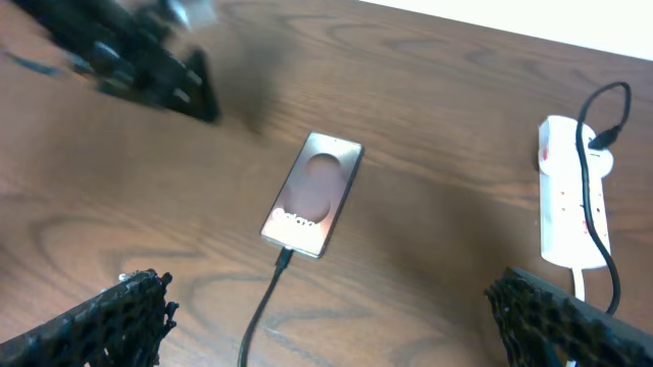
the phone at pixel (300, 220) offset left or right of the jaws	2.9 cm to the left
jaw tips to the phone forward along the gripper's axis	27.3 cm
